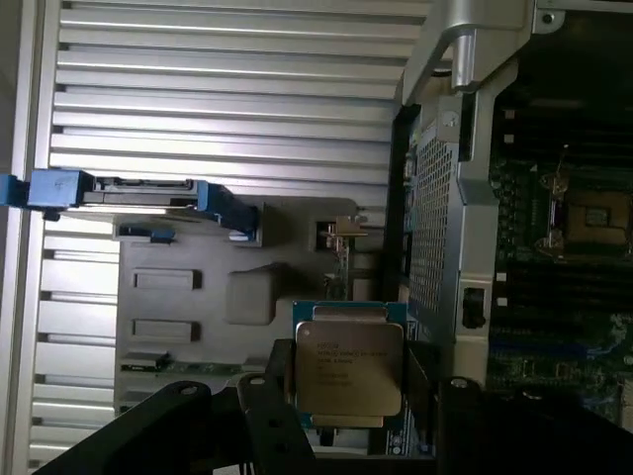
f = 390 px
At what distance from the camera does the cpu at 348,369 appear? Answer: The depth is 14.5 centimeters.
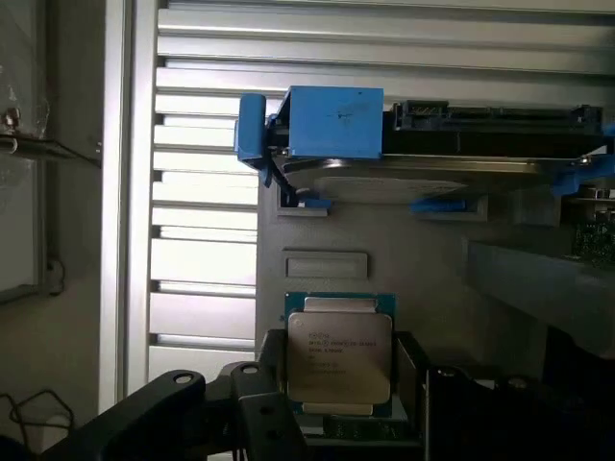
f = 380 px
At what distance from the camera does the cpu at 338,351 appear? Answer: The depth is 14.4 centimeters.
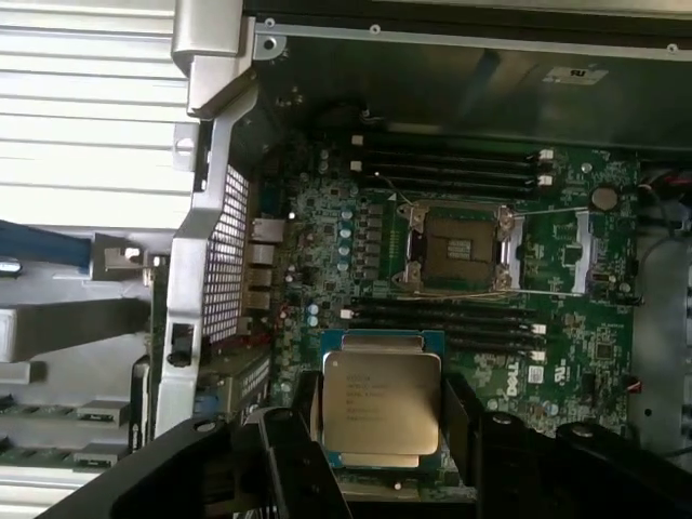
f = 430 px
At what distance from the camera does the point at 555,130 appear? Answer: The depth is 32.0 centimeters.
